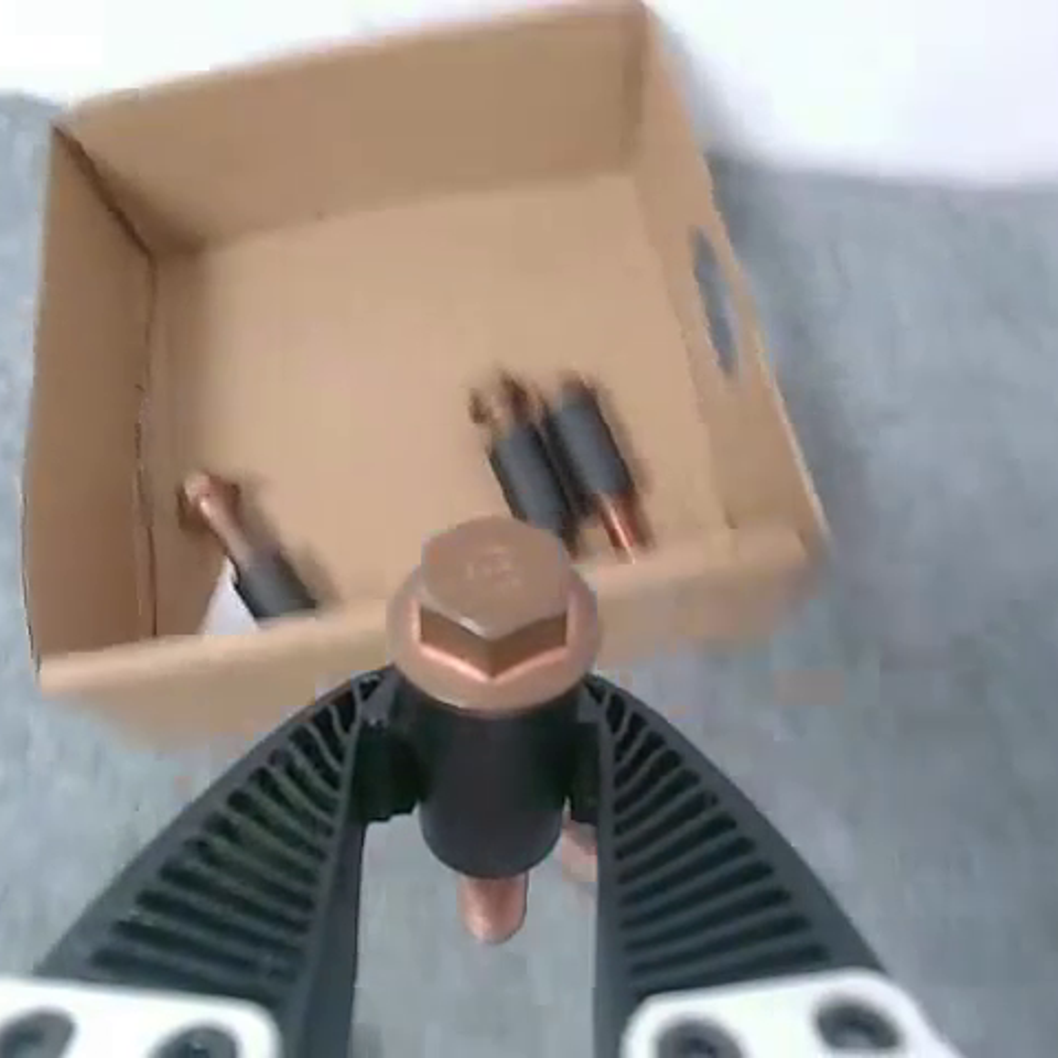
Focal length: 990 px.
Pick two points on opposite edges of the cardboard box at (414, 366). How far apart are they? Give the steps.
True size ≈ 20.0 cm
Edges: (29, 441), (747, 303)
Apparent size = √((747 - 29)² + (441 - 303)²) = 731 px
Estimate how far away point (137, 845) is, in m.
0.285
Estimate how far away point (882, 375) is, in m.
0.335
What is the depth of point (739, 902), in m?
0.090
